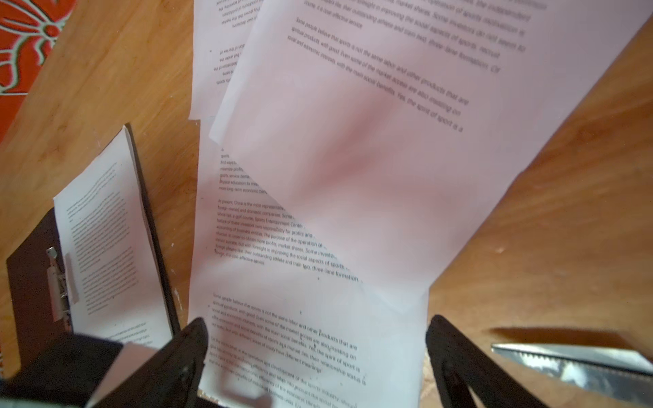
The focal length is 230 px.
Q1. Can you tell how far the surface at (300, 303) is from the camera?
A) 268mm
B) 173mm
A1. B)

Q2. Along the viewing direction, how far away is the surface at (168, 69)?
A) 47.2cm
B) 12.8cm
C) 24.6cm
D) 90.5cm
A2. C)

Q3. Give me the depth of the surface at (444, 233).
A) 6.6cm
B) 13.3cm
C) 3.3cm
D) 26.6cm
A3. B)

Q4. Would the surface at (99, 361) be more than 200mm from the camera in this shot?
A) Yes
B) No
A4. B)

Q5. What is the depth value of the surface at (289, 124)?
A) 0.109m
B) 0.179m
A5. B)

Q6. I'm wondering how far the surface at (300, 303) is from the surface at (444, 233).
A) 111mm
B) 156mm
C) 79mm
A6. A)

